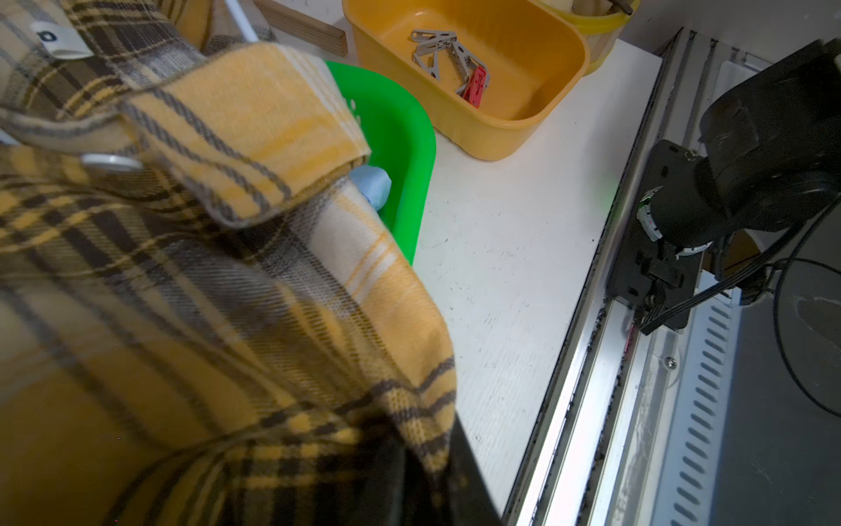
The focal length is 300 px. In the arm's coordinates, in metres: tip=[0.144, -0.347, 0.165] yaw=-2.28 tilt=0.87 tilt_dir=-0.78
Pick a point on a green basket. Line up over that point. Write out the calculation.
Green basket: at (392, 115)
Going straight down, the gripper lands at: (418, 424)
Gap right in the image ~ -0.015 m
Gap up in the image ~ 0.189 m
Image right, in the arm's axes = (cos(yaw), sin(yaw)) = (cos(-2.28), sin(-2.28)) = (-0.651, -0.759)
Image up, in the arm's axes = (-sin(yaw), cos(yaw)) = (0.759, -0.651)
Move = gap right * image right + gap up * image up = -0.015 * (-0.651, -0.759) + 0.189 * (0.759, -0.651) = (0.153, -0.112) m
New position = tip + move = (0.144, -0.347) + (0.153, -0.112) = (0.297, -0.459) m
Length of the move = sqrt(0.153**2 + (-0.112)**2) = 0.190 m
Lined up to begin with (within 0.02 m)? 0.190 >= 0.02, so no
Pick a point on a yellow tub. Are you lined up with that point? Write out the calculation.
Yellow tub: at (532, 51)
Going straight down, the gripper lands at: (418, 424)
Gap right in the image ~ 0.144 m
Gap up in the image ~ 0.349 m
Image right, in the arm's axes = (cos(yaw), sin(yaw)) = (cos(-2.28), sin(-2.28)) = (-0.651, -0.759)
Image up, in the arm's axes = (-sin(yaw), cos(yaw)) = (0.759, -0.651)
Move = gap right * image right + gap up * image up = 0.144 * (-0.651, -0.759) + 0.349 * (0.759, -0.651) = (0.171, -0.336) m
New position = tip + move = (0.144, -0.347) + (0.171, -0.336) = (0.315, -0.683) m
Length of the move = sqrt(0.171**2 + (-0.336)**2) = 0.377 m
Lined up (within 0.02 m)? 0.377 >= 0.02, so no
